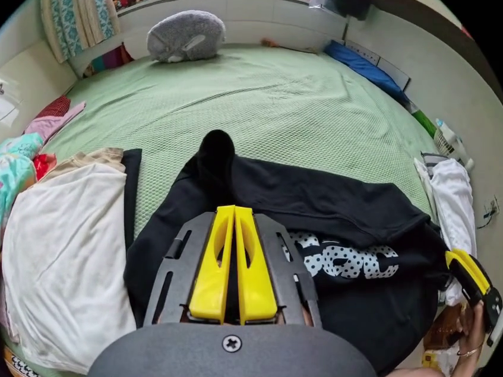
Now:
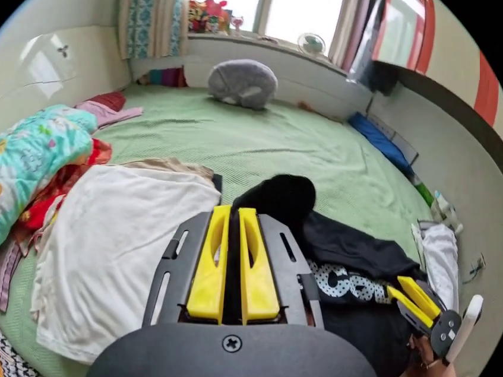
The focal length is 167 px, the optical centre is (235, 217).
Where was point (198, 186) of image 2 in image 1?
[94, 177]
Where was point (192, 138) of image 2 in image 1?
[124, 114]
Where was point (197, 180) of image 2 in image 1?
[96, 169]
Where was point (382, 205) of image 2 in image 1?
[372, 136]
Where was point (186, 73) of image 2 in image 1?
[128, 48]
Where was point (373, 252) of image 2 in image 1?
[362, 206]
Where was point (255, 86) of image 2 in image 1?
[197, 35]
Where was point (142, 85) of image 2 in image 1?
[88, 77]
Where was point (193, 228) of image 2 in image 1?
moved
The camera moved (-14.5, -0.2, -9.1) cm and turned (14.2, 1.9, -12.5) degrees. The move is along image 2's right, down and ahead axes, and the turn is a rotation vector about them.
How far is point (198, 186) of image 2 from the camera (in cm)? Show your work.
Match in image 1: (94, 177)
Lens distortion: too large to triangulate
Depth: about 30.0 cm
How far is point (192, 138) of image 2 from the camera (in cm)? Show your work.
Match in image 1: (124, 114)
Lens distortion: too large to triangulate
Depth: about 56.4 cm
